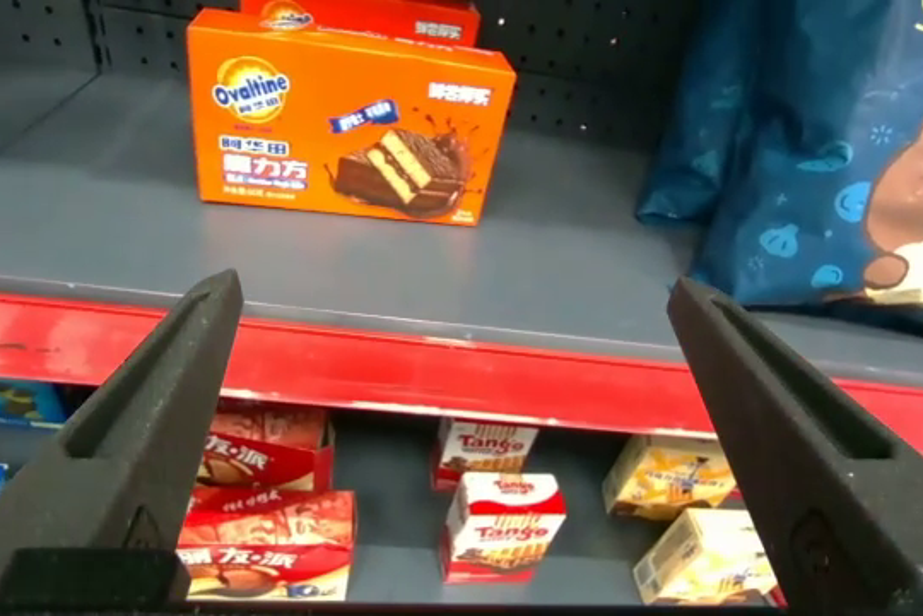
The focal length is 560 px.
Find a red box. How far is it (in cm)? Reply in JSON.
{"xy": [272, 438], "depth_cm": 55.6}
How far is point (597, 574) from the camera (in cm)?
62.6
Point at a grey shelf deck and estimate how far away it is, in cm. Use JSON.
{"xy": [382, 456], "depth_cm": 69.3}
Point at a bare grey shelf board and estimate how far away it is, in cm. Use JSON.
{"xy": [77, 221], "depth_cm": 31.0}
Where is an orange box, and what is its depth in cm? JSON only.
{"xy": [347, 120], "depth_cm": 31.5}
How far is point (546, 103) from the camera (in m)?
0.505
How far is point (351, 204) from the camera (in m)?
0.348
